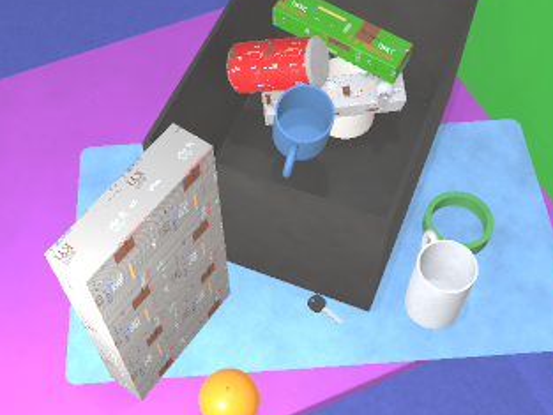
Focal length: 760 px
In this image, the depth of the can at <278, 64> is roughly 96.0 centimetres.
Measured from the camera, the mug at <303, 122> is 102.6 centimetres away.
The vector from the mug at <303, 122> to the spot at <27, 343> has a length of 46.7 centimetres.
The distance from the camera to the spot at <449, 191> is 107.6 centimetres.
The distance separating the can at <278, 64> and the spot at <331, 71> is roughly 20.6 centimetres.
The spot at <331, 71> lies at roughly 114.9 centimetres from the camera.
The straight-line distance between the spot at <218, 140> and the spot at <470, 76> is 78.4 centimetres.
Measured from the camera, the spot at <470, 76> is 168.8 centimetres away.
